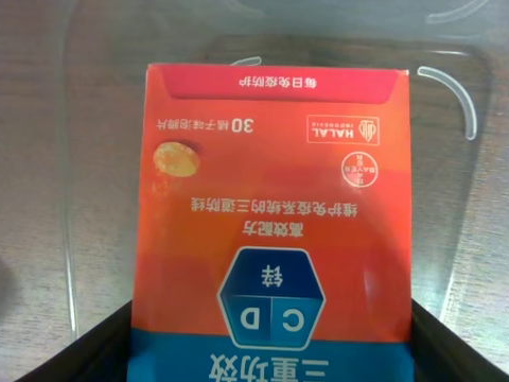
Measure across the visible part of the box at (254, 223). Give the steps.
Physical span: about 6.0 cm
Edge pixels: (139, 223), (410, 223)
Apparent span = 410 - 139 = 271 px
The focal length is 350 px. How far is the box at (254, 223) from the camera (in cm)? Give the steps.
Distance from the camera = focal length * physical span / apparent span = 350 * 6.0 / 271 = 7.7 cm
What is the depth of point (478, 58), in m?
0.119
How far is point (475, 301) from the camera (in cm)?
14.0
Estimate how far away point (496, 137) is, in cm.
12.5
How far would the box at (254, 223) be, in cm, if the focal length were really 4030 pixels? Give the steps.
Distance from the camera = focal length * physical span / apparent span = 4030 * 6.0 / 271 = 89.2 cm
